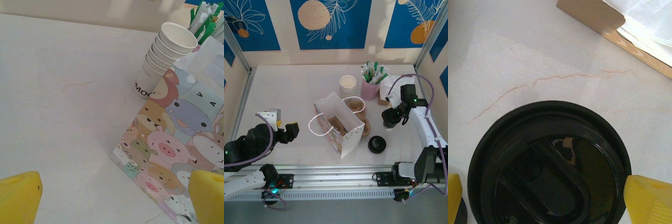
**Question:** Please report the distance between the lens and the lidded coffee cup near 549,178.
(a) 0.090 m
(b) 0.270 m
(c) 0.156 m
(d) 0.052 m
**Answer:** a

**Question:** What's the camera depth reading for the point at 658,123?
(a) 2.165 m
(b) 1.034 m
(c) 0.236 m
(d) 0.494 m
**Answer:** c

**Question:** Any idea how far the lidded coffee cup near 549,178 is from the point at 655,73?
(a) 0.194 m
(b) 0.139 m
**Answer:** a

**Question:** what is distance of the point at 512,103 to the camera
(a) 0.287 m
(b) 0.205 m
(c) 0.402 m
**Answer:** b

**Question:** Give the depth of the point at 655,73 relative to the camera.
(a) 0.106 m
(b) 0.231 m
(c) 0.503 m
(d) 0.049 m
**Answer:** b

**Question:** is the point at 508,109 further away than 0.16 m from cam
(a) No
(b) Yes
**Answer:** b

